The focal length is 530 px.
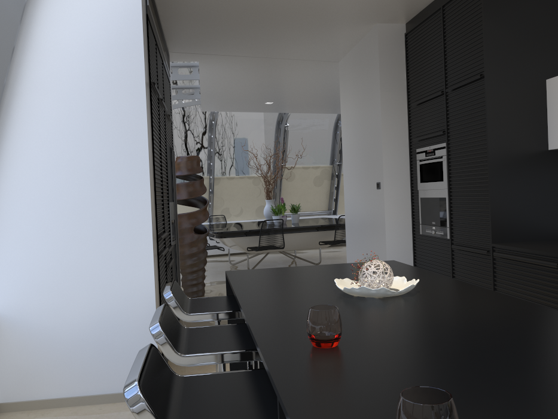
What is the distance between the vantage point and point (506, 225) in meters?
3.87

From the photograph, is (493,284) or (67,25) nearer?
(67,25)

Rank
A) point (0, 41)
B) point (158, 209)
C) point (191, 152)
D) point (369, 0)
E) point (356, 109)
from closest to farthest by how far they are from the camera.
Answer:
point (0, 41)
point (158, 209)
point (369, 0)
point (356, 109)
point (191, 152)

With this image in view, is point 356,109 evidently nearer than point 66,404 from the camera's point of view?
No

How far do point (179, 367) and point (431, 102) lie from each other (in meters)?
3.09

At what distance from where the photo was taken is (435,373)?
47.6 inches

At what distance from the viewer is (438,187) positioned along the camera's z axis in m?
4.64

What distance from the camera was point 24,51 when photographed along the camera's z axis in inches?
129

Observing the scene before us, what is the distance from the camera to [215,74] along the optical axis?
699 centimetres

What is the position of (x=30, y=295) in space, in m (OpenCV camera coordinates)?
(-1.55, 0.54, 3.30)

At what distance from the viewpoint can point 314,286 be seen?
2398 millimetres

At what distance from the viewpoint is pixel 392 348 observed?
1409 millimetres

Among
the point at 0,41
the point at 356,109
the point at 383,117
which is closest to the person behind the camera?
the point at 0,41

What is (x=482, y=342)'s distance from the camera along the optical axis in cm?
143

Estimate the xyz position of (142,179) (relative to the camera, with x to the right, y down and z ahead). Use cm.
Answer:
(-87, -19, 338)

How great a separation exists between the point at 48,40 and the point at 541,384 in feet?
10.7

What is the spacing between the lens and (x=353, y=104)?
6.10 meters

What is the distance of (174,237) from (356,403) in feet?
14.5

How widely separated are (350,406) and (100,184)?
269cm

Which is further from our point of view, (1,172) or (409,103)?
(409,103)

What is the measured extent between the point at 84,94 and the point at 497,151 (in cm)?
288

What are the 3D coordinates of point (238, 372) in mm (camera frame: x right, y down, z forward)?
(-124, 494, 1619)

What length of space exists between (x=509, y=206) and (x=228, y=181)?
835 centimetres
